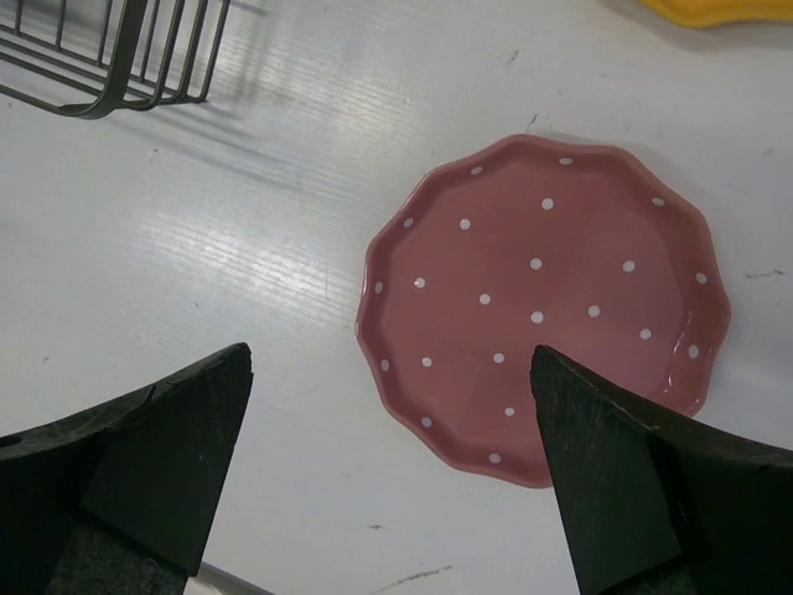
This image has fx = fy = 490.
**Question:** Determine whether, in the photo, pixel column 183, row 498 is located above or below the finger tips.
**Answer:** Below.

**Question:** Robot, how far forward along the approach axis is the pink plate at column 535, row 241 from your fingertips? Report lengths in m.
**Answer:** Approx. 0.12 m.

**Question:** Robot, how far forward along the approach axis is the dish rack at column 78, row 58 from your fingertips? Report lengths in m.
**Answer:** Approx. 0.22 m.

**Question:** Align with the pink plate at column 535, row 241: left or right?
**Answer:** Right.

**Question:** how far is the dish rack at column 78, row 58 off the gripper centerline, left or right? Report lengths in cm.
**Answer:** Left 20 cm.

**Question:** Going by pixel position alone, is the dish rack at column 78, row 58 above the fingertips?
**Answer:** Yes.

